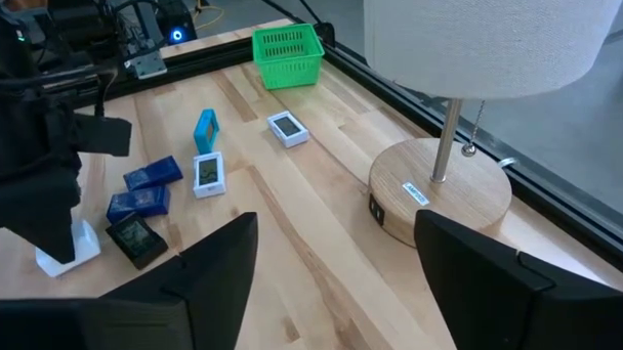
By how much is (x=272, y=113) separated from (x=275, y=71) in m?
0.08

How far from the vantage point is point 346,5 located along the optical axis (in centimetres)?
348.7

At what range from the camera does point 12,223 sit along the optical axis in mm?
228

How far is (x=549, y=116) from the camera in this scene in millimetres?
1888

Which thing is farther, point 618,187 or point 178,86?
point 618,187

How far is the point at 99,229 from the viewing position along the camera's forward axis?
36.5 cm

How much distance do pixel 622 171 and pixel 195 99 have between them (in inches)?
76.10

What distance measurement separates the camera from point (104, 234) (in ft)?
1.18

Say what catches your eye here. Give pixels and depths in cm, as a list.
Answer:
- small white display [289,128]: 45.7 cm

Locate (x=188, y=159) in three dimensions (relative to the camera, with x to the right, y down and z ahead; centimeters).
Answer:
(-16.6, -2.1, 44.8)

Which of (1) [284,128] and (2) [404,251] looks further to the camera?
(1) [284,128]

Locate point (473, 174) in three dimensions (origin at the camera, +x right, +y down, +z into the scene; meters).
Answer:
(0.168, -0.001, 0.343)

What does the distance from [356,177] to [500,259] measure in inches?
13.08

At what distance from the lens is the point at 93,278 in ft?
1.05

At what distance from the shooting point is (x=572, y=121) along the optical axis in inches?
72.55

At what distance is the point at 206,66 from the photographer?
63.0 cm

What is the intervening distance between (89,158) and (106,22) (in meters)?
0.21

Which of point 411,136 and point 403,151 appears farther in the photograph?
point 411,136
